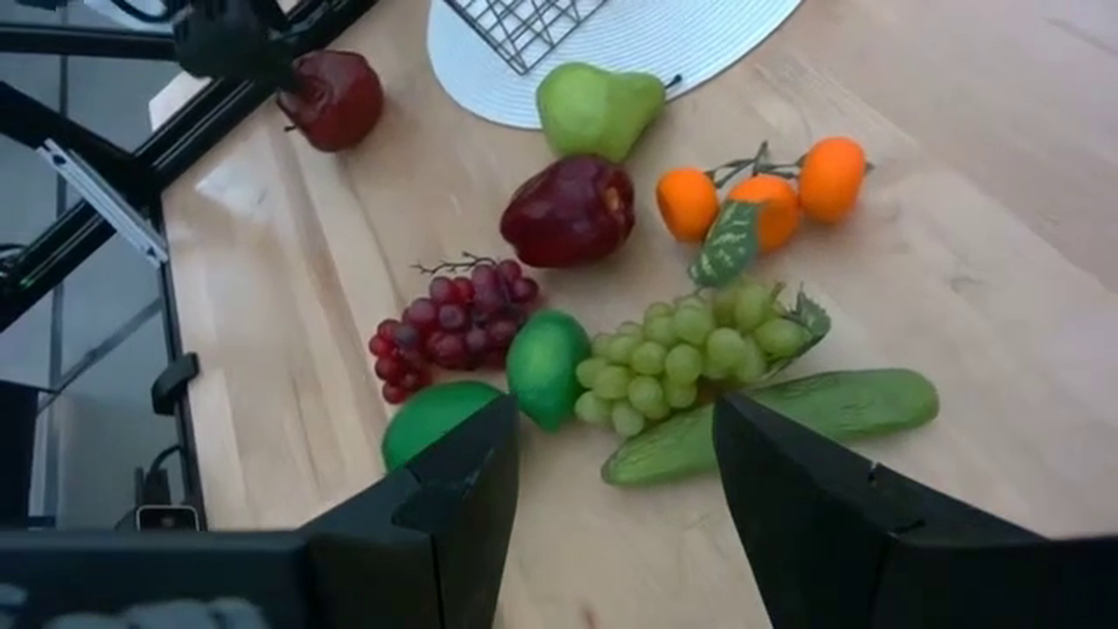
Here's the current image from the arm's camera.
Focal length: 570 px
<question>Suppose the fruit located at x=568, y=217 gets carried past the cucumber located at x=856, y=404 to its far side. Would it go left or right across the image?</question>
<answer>Right</answer>
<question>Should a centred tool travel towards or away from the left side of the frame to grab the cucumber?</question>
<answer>Away from</answer>
